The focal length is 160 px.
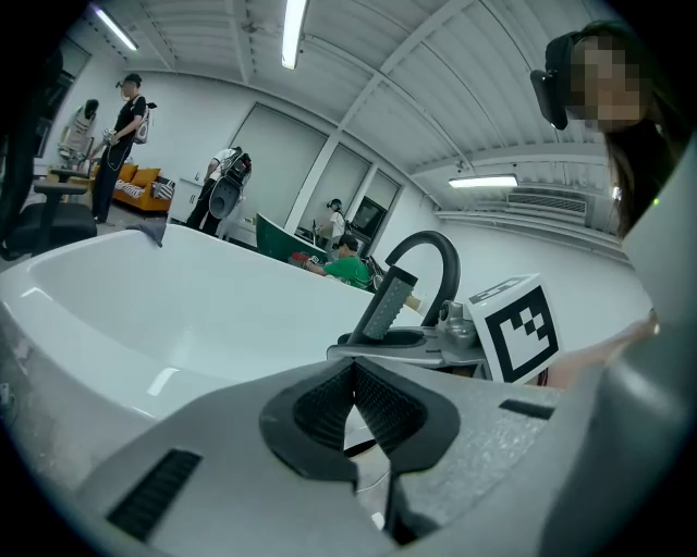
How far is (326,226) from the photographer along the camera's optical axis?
10.439 feet

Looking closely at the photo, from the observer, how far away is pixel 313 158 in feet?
8.852

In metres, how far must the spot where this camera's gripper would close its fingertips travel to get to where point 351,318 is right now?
0.763

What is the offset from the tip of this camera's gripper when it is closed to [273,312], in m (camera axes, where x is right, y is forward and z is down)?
(-0.318, 0.515, 0.093)

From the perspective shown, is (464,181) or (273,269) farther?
(464,181)

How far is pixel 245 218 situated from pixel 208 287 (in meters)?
2.808

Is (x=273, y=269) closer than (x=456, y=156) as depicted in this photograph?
Yes

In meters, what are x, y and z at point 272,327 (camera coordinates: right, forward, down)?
(-0.301, 0.589, 0.199)

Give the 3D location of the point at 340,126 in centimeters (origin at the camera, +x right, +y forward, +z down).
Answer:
(-18.0, 238.6, -276.6)

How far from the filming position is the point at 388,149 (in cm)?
277.8

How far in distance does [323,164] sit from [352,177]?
2.144 ft

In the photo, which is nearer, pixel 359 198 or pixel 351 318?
pixel 351 318

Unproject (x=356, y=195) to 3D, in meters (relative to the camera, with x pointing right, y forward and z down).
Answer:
(0.135, 3.200, -1.703)

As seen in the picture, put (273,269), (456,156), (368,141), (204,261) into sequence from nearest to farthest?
(204,261) < (273,269) < (456,156) < (368,141)

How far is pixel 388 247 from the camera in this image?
373.5cm

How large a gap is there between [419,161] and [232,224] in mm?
3733

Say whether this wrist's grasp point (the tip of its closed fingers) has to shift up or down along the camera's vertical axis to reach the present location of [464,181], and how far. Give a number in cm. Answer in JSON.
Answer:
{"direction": "up", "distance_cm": 162.5}

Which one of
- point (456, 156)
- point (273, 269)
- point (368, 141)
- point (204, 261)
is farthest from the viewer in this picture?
point (368, 141)

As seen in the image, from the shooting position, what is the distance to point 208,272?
52.4cm

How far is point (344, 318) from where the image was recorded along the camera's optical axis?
0.836 metres

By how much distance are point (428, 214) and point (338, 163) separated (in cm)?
252.1

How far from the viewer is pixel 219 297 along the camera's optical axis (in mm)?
515

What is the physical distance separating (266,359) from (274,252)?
2.108 m

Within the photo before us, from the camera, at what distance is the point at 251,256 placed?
26.93 inches

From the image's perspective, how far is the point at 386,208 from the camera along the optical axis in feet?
11.705

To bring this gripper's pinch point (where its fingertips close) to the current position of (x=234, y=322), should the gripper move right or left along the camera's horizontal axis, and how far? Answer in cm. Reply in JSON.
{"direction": "left", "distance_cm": 42.3}

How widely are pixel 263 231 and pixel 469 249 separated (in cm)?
408.8
